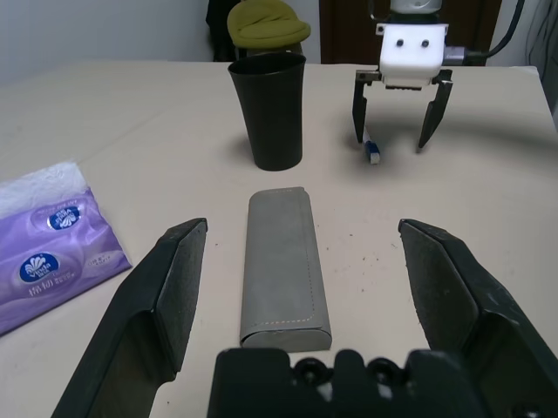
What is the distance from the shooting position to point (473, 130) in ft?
1.400

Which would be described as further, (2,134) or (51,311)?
(2,134)

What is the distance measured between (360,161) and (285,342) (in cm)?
24.8

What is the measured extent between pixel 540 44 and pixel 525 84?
5.992ft

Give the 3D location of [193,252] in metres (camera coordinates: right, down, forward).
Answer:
(-0.027, 0.013, 0.108)

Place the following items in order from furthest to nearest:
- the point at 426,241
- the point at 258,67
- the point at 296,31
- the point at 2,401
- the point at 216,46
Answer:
the point at 216,46, the point at 296,31, the point at 258,67, the point at 2,401, the point at 426,241

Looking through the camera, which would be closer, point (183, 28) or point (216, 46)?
point (183, 28)

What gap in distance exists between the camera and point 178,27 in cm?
207.8

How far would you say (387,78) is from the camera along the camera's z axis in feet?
0.995

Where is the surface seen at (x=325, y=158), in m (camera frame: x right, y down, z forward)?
(0.057, -0.064, 0.417)

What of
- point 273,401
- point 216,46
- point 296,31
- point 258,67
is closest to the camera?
point 273,401

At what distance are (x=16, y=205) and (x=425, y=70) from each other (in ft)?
1.146

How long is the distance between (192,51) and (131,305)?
2.456 meters

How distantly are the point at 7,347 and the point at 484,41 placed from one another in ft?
8.255

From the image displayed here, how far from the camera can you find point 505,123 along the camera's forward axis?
16.93 inches

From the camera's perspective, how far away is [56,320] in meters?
0.267

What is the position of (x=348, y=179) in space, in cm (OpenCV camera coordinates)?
(7.6, -3.4, 37.4)

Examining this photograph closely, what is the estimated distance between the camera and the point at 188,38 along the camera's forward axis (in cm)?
218.0

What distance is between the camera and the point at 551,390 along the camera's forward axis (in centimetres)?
6.2

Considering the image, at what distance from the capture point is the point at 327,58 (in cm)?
246.4

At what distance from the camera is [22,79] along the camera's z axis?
969 mm

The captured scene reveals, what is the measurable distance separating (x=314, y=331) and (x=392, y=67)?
0.225 metres

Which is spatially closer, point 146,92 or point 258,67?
point 258,67
